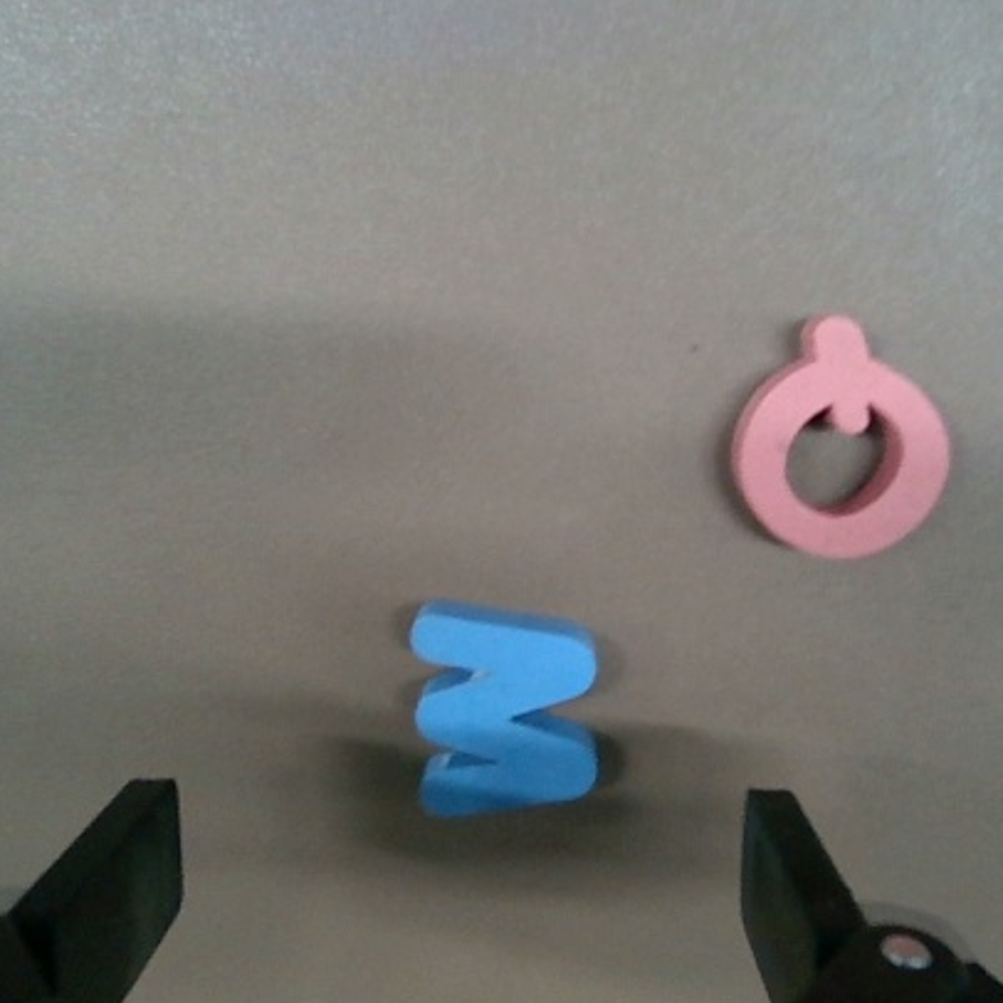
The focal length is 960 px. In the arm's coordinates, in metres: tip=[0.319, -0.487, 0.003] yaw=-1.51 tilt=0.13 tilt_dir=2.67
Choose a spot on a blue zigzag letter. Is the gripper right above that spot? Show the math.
Blue zigzag letter: pixel (505, 710)
Going straight down, the gripper lands at: (467, 820)
Offset right in the image ~ 0.007 m
Offset up in the image ~ 0.020 m
Image right, in the arm's axes = (cos(yaw), sin(yaw)) = (cos(-1.51), sin(-1.51)) = (0.061, -0.998)
Image up, in the arm's axes = (-sin(yaw), cos(yaw)) = (0.998, 0.061)
Move = offset right * image right + offset up * image up = 0.007 * (0.061, -0.998) + 0.020 * (0.998, 0.061) = (0.020, -0.006) m
Goal = tip + move = (0.319, -0.487) + (0.020, -0.006) = (0.339, -0.493) m
Length of the move = sqrt(0.020**2 + (-0.006)**2) = 0.021 m
Lined up (within 0.02 m)? 0.021 >= 0.02, so no
